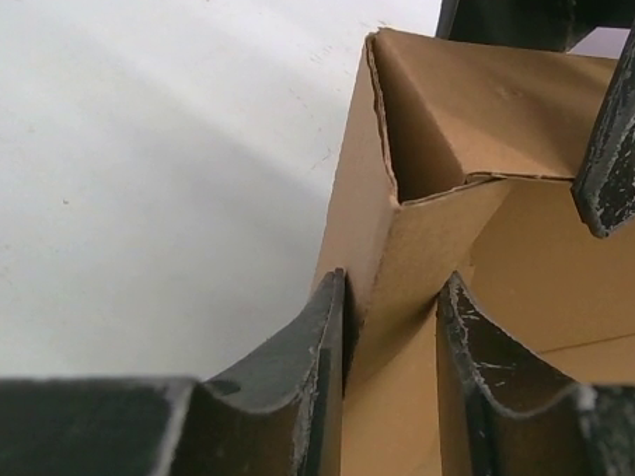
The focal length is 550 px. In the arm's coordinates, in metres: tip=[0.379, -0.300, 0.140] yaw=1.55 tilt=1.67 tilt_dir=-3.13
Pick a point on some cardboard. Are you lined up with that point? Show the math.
Cardboard: pixel (466, 140)
Spot straight below the gripper: (393, 283)
Gap right in the picture ≈ 0.001 m
Gap up in the picture ≈ 0.002 m
Picture right, in the arm's axes = (cos(yaw), sin(yaw)) = (cos(1.55), sin(1.55)) = (0.021, 1.000)
Picture up, in the arm's axes = (-sin(yaw), cos(yaw)) = (-1.000, 0.021)
Move = gap right × picture right + gap up × picture up = 0.001 × (0.021, 1.000) + 0.002 × (-1.000, 0.021) = (-0.002, 0.001) m
Goal = tip + move = (0.379, -0.300) + (-0.002, 0.001) = (0.377, -0.299) m
Length of the move = √((-0.002)² + 0.001²) = 0.002 m
Lined up (within 0.02 m)? 0.002 < 0.02, so yes
